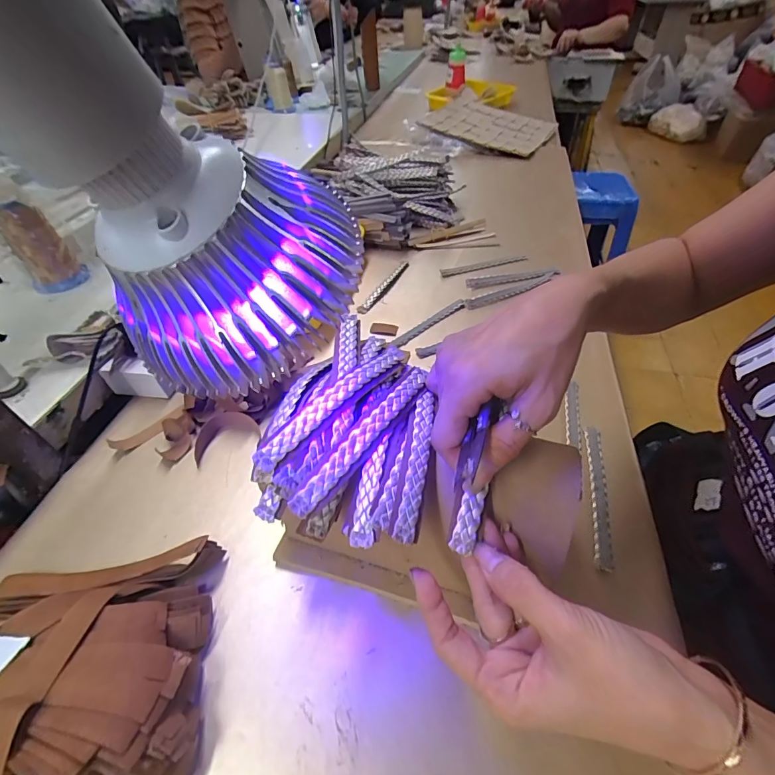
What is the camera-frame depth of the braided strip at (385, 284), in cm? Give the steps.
Edges: (408, 263), (358, 313)
Real size parallel to the image plane ≈ 10.1 cm
Apparent size = √((408 − 358)² + (313 − 263)²) = 71 px
Focal length ≈ 410 px
Depth = focal length × real size ÷ apparent size = 410 × 10.1 ÷ 71 = 58.3 cm
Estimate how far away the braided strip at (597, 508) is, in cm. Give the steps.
Edges: (592, 428), (605, 572)
Real size parallel to the image plane ≈ 12.8 cm
Apparent size = √((605 − 592)² + (572 − 428)²) = 145 px
Depth = focal length × real size ÷ apparent size = 410 × 12.8 ÷ 145 = 36.2 cm
